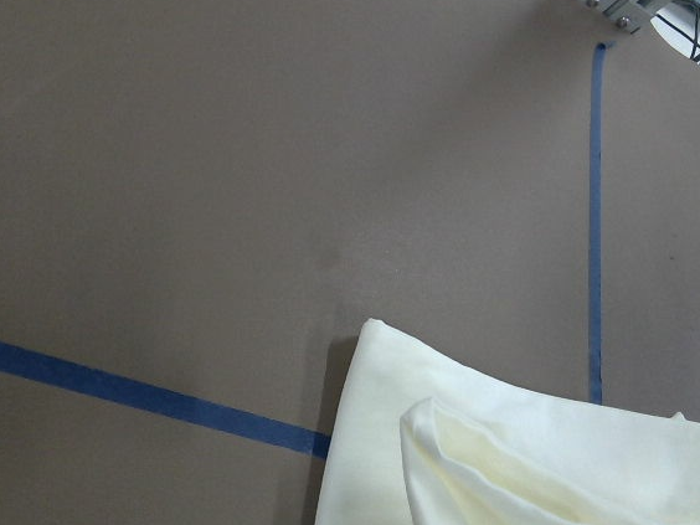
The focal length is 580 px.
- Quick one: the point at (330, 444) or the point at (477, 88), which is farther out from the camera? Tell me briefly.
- My answer is the point at (477, 88).
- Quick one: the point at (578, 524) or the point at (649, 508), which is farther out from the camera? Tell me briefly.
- My answer is the point at (649, 508).
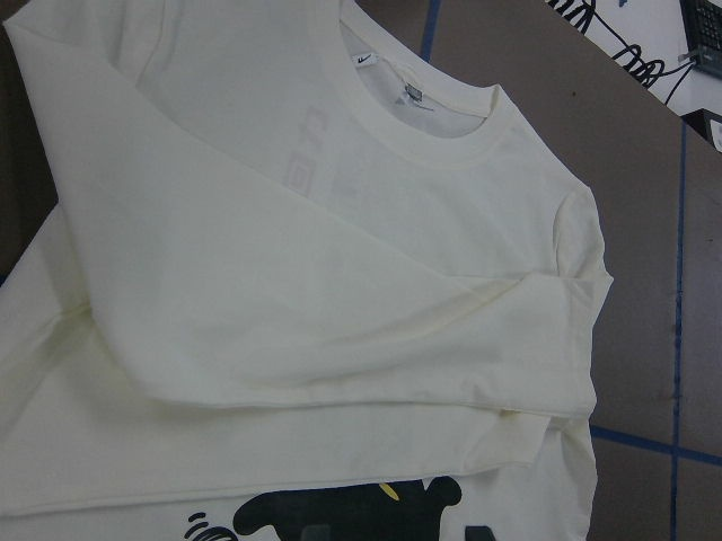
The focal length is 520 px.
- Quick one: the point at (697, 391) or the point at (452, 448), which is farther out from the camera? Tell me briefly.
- My answer is the point at (697, 391).
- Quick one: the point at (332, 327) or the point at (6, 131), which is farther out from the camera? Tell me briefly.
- My answer is the point at (332, 327).
